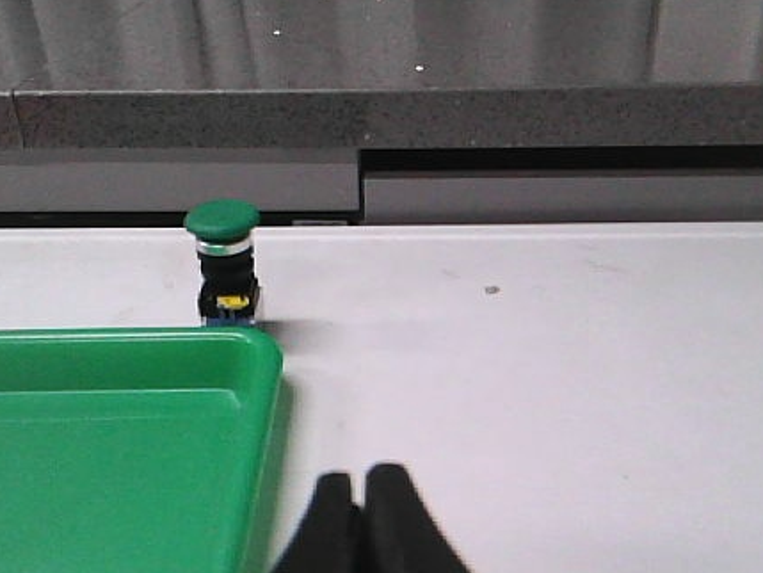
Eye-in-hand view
The axial distance from the jaws to the green tray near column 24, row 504 is 22.1 cm.
The forward distance from the fingertips along the tool axis to the round green cap is 32.6 cm.
The side of the gripper that the round green cap is on is the left.
The left/right displacement of the green tray relative to the tool tip is 14.5 cm to the left.
